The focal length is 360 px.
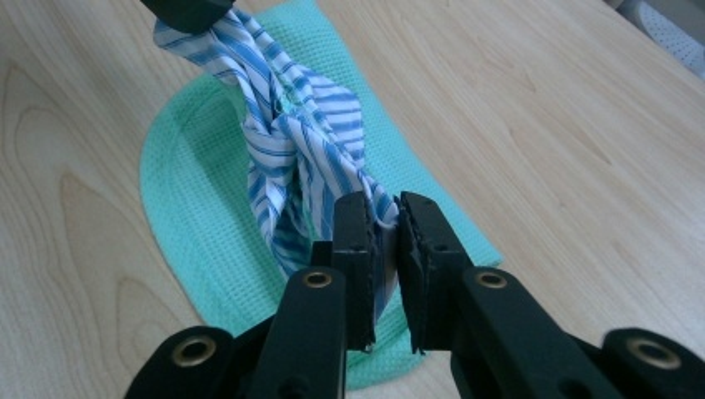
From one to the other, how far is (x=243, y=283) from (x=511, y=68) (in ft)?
0.786

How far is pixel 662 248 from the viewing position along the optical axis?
21.2cm

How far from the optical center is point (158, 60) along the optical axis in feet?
0.650

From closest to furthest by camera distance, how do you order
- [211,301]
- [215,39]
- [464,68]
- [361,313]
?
[361,313] → [215,39] → [211,301] → [464,68]

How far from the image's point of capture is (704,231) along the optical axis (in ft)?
0.743

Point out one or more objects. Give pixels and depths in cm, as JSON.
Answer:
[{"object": "green towel", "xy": [190, 206], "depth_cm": 15.9}]

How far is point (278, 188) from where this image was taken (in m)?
0.107

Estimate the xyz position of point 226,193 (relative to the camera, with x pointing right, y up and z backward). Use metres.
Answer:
(-0.057, 0.003, -0.165)

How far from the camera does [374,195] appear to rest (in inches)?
3.82

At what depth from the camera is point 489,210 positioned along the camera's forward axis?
0.651 feet

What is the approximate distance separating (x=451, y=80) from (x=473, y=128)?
4.1 centimetres

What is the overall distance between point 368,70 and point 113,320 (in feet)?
0.620

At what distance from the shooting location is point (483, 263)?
0.564ft

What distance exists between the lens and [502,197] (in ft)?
0.672

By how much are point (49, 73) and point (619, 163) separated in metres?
0.338

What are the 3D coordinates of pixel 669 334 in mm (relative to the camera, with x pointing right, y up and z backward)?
(164, -69, -185)

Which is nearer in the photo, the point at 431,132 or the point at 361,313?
the point at 361,313

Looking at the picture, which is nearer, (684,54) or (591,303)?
(591,303)
